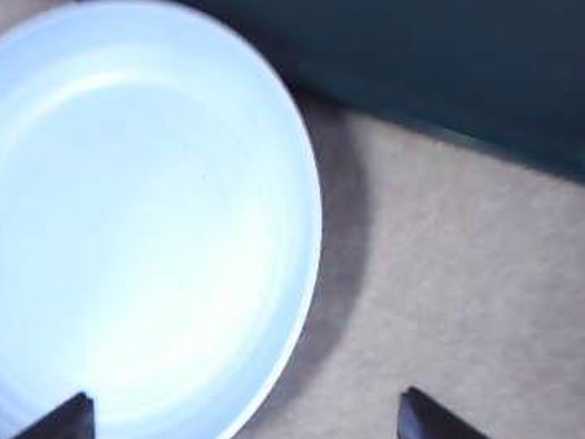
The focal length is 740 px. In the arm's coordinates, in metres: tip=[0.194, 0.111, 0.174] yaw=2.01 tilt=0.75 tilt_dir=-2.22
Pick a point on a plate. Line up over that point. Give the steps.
Plate: at (101, 216)
Spot straight below the gripper: (414, 433)
Gap right in the image: about -0.127 m
Gap up in the image: about 0.088 m
Image right, in the arm's axes = (cos(yaw), sin(yaw)) = (cos(2.01), sin(2.01)) = (-0.425, 0.905)
Image up, in the arm's axes = (-sin(yaw), cos(yaw)) = (-0.905, -0.425)
Move = gap right * image right + gap up * image up = -0.127 * (-0.425, 0.905) + 0.088 * (-0.905, -0.425) = (-0.026, -0.152) m
Goal = tip + move = (0.194, 0.111) + (-0.026, -0.152) = (0.168, -0.041) m
Distance to move = sqrt((-0.026)^2 + (-0.152)^2) = 0.154 m
Lined up before the move (within 0.02 m)? 0.154 >= 0.02, so no
